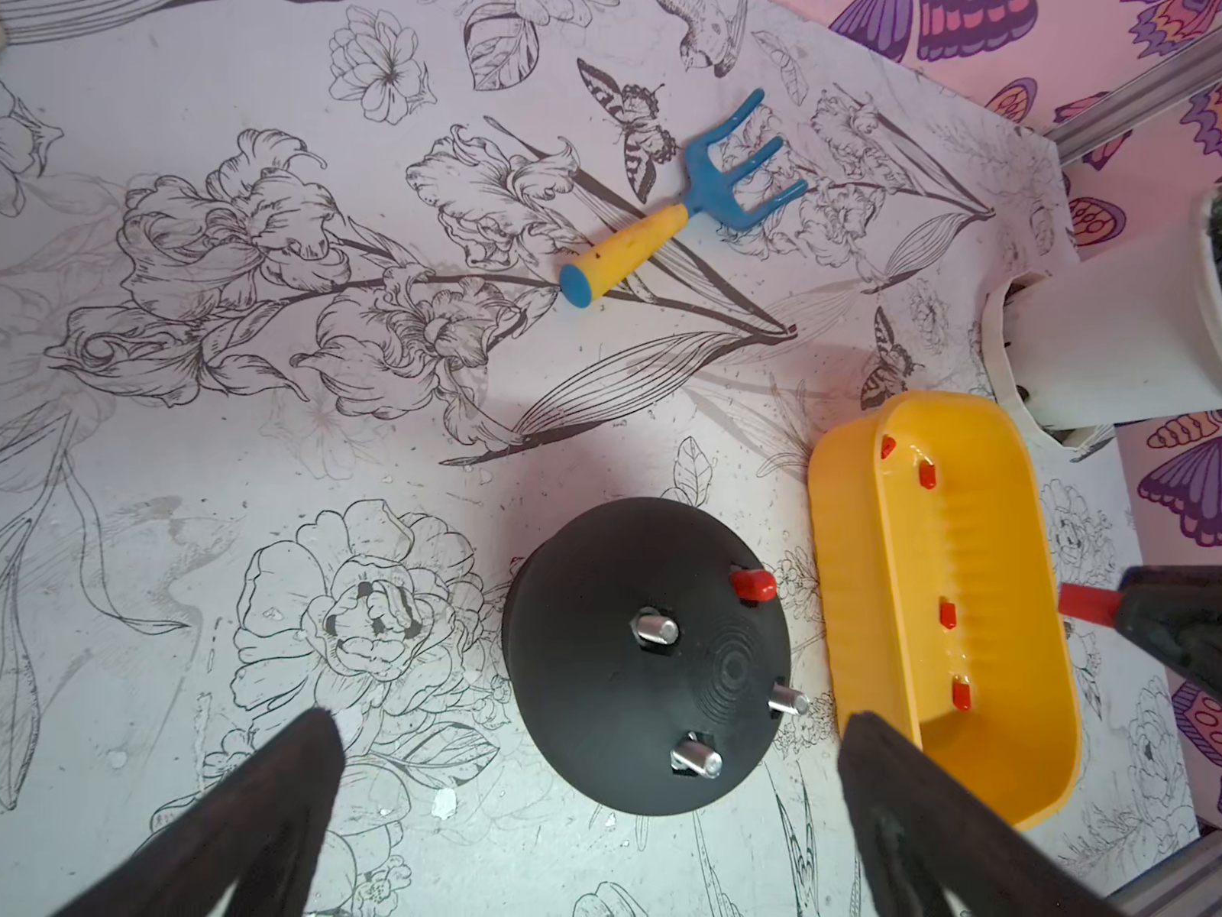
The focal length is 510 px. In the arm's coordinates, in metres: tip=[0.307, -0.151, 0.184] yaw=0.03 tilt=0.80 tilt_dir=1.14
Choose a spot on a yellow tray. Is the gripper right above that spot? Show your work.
Yellow tray: at (916, 545)
Spot straight below the gripper: (442, 642)
Gap right in the image ≈ 0.352 m
Gap up in the image ≈ 0.050 m
Image right, in the arm's axes = (cos(yaw), sin(yaw)) = (cos(0.03), sin(0.03)) = (1.000, 0.030)
Image up, in the arm's axes = (-sin(yaw), cos(yaw)) = (-0.030, 1.000)
Move = gap right · image right + gap up · image up = 0.352 · (1.000, 0.030) + 0.050 · (-0.030, 1.000) = (0.350, 0.061) m
New position = tip + move = (0.307, -0.151) + (0.350, 0.061) = (0.657, -0.090) m
Distance to move = √(0.350² + 0.061²) = 0.355 m
Lined up (within 0.02 m)? 0.355 ≥ 0.02, so no
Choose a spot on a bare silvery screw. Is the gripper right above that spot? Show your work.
Bare silvery screw: at (788, 701)
Spot straight below the gripper: (442, 642)
Gap right in the image ≈ 0.101 m
Gap up in the image ≈ -0.012 m
Image right, in the arm's axes = (cos(yaw), sin(yaw)) = (cos(0.03), sin(0.03)) = (1.000, 0.030)
Image up, in the arm's axes = (-sin(yaw), cos(yaw)) = (-0.030, 1.000)
Move = gap right · image right + gap up · image up = 0.101 · (1.000, 0.030) + (-0.012) · (-0.030, 1.000) = (0.101, -0.009) m
New position = tip + move = (0.307, -0.151) + (0.101, -0.009) = (0.408, -0.160) m
Distance to move = √(0.101² + (-0.009)²) = 0.101 m
Lined up (within 0.02 m)? 0.101 ≥ 0.02, so no
